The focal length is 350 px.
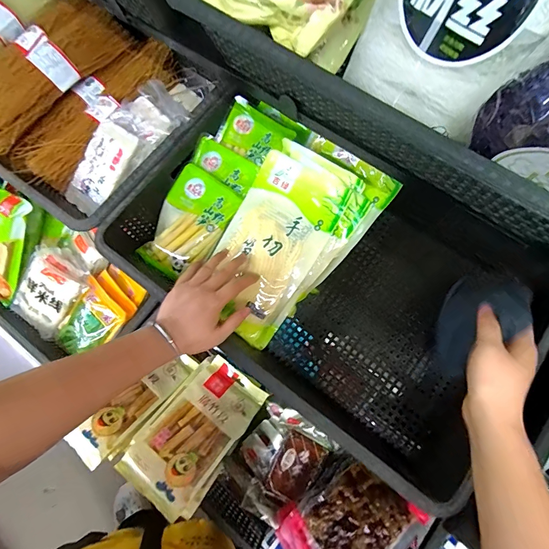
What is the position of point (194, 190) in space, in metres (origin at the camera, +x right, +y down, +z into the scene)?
(-0.128, -0.135, 0.558)

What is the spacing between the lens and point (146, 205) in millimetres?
554

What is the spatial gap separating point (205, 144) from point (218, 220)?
131 mm

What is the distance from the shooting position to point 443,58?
27.7 centimetres

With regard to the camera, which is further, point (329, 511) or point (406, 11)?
point (329, 511)

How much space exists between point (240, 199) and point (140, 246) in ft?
0.59

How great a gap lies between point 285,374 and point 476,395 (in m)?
0.27

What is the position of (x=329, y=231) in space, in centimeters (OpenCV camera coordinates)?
(7.9, -6.3, 50.4)

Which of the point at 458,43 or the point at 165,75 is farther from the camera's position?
the point at 165,75

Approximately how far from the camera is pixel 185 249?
21.79 inches

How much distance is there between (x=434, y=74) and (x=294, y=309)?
356 millimetres

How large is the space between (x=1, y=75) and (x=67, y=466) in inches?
45.98

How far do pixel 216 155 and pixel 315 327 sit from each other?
321 mm

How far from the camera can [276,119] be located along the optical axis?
58.4 centimetres

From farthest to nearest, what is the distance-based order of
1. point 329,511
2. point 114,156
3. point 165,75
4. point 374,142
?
point 165,75
point 114,156
point 329,511
point 374,142

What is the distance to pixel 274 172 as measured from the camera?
20.66 inches

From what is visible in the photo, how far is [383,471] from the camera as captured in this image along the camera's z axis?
1.325ft

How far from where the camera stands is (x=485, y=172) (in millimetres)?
264

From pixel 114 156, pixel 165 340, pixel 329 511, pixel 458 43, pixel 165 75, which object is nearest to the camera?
pixel 458 43

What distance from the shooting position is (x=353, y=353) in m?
0.53

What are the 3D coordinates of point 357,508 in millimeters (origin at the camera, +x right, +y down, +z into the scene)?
(117, 332, 496)

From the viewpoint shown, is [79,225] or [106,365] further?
[79,225]

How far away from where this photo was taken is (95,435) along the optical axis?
551 millimetres
